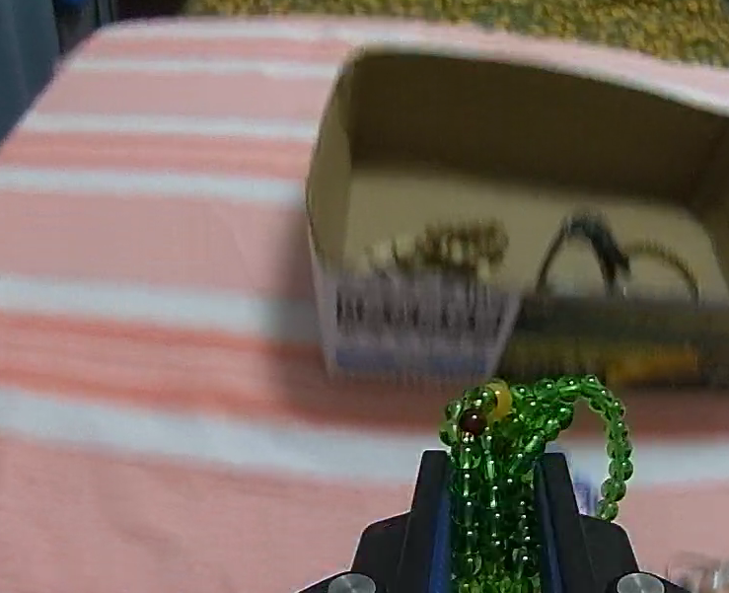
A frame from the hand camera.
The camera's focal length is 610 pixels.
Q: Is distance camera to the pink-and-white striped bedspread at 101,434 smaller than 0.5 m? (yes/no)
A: Yes
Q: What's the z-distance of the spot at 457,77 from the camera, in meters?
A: About 0.390 m
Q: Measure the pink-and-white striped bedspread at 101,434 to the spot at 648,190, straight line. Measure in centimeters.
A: About 42.0 cm
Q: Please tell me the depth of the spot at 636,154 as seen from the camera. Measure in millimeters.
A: About 419 mm
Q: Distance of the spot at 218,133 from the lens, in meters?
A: About 0.465 m
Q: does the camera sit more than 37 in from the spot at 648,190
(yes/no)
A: No
